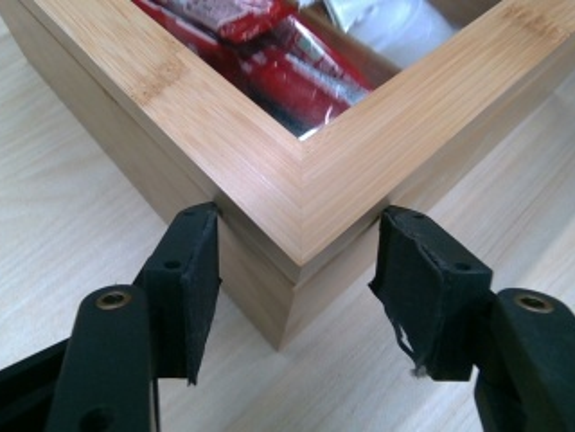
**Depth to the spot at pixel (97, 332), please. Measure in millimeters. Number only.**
60

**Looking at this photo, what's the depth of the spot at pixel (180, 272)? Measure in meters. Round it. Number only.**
0.07

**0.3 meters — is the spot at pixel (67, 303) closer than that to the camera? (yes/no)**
Yes.

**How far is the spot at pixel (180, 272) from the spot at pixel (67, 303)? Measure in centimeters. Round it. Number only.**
12

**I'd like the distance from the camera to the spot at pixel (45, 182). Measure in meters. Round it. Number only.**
0.19

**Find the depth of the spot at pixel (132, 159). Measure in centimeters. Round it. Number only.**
15

